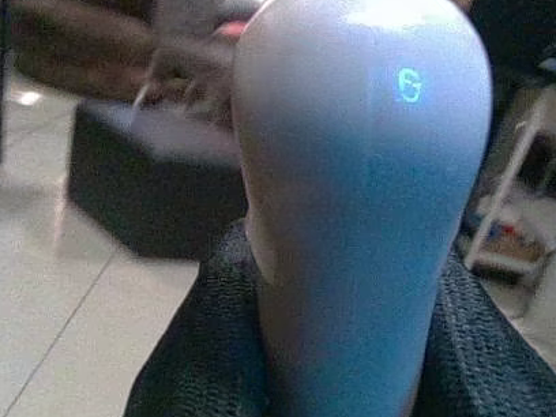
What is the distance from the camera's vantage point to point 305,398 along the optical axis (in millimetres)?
62

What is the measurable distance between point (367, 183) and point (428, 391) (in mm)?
26

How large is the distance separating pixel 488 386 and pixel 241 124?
3.9 cm

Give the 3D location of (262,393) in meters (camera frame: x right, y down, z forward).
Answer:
(-0.002, 0.020, 0.061)

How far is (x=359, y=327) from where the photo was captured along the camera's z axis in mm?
57

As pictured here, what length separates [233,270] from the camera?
0.07 m

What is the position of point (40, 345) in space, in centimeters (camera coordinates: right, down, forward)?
(-42.1, 24.3, 97.8)

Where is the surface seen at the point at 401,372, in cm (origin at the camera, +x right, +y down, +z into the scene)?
(1.3, 1.8, 6.0)

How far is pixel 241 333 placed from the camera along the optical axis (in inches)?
2.46

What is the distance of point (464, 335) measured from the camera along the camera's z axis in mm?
63

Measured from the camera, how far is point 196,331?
0.206 ft

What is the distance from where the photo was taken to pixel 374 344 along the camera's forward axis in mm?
58

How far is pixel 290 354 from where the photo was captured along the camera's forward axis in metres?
0.06

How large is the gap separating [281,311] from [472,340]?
0.073 ft

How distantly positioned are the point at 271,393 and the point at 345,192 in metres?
0.03

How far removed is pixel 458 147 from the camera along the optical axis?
0.06 meters
